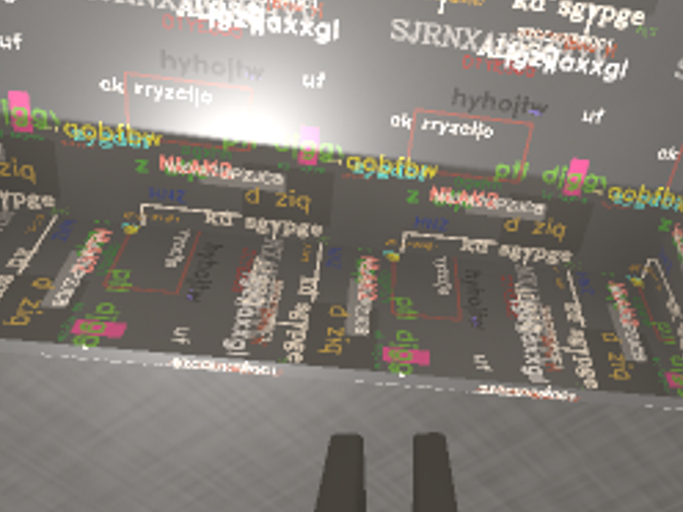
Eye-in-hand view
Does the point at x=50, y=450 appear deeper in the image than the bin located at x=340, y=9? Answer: yep
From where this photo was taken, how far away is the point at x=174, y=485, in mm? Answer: 339 mm
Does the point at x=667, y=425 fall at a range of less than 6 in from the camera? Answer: nope
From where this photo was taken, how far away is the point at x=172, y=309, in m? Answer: 0.228 m
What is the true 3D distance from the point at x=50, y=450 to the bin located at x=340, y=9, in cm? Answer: 21.3 cm
